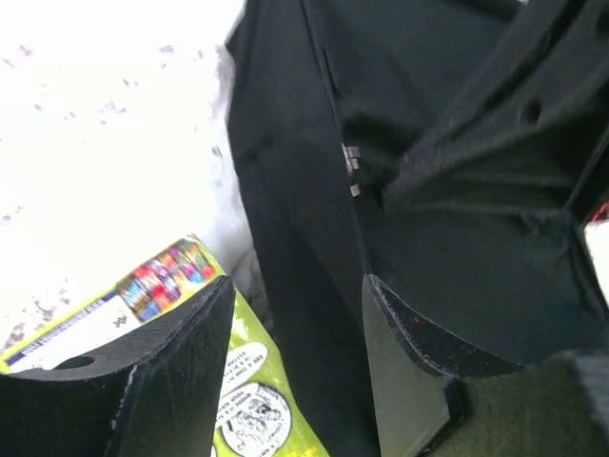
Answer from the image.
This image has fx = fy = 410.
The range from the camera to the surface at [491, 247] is 34 cm.
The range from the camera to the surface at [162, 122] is 31 cm.
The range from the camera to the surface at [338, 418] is 21 cm.
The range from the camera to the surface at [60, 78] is 30 cm.
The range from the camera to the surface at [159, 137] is 31 cm.
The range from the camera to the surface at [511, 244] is 35 cm.
